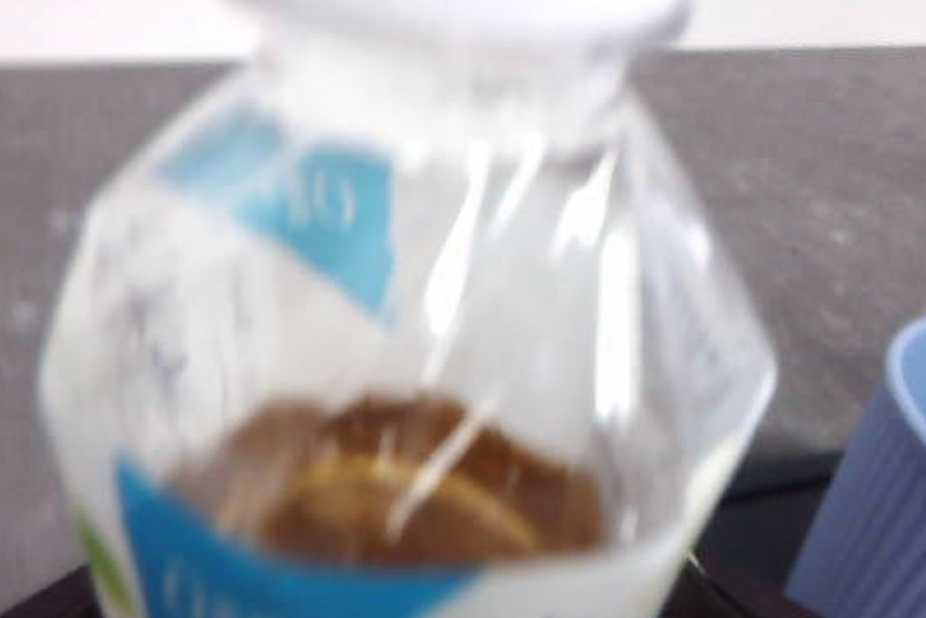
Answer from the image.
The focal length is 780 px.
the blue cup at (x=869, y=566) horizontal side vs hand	Right
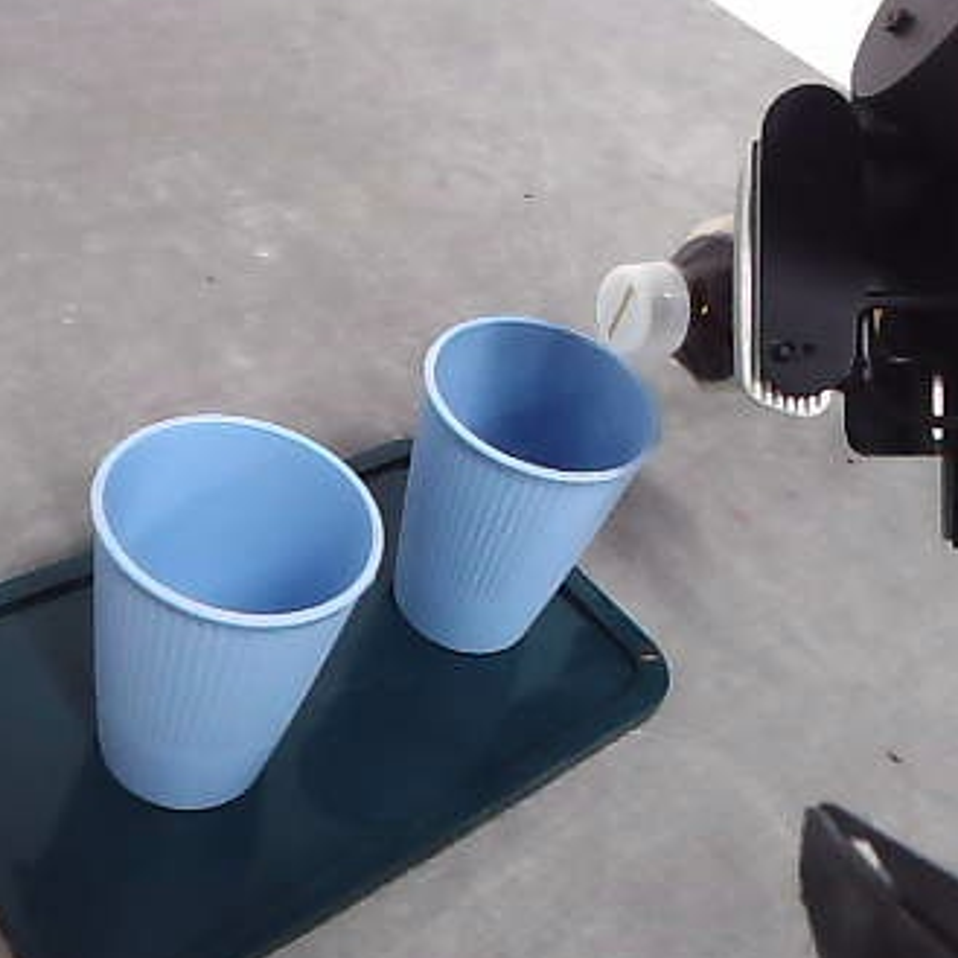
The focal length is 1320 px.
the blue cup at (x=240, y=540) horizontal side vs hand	Left
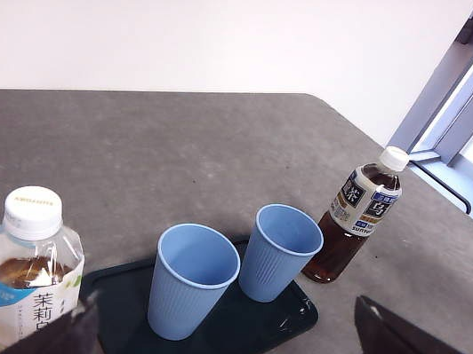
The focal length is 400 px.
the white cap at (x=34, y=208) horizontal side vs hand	Left
